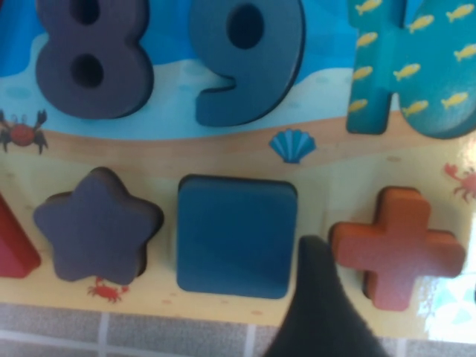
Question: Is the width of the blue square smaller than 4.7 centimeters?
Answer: yes

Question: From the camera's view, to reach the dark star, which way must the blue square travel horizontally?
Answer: left

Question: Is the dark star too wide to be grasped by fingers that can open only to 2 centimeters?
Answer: yes

